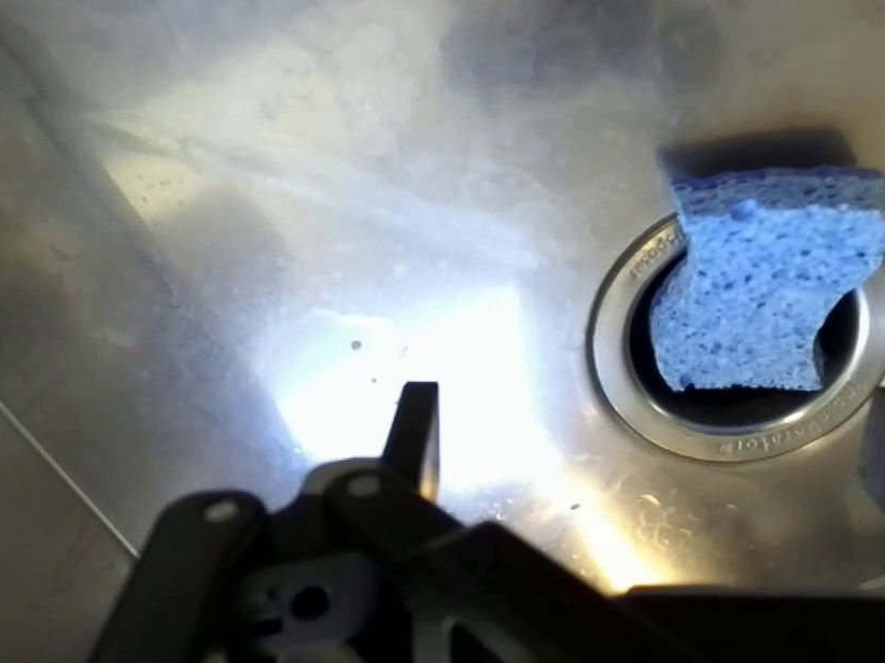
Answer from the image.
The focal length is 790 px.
Looking at the picture, what's the actual width of the blue sponge?
Options: 4.7 inches | 2.7 inches | 8.2 inches
-> 2.7 inches
What's the camera's distance to the blue sponge?
Options: 5.7 inches | 9.9 inches | 3.3 inches
-> 9.9 inches
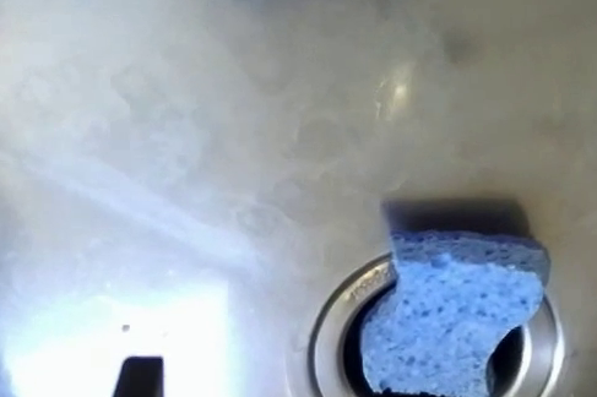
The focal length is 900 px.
What's the camera's distance to the blue sponge?
Options: 1.9 inches | 7.7 inches | 15.7 inches | 3.8 inches
-> 15.7 inches
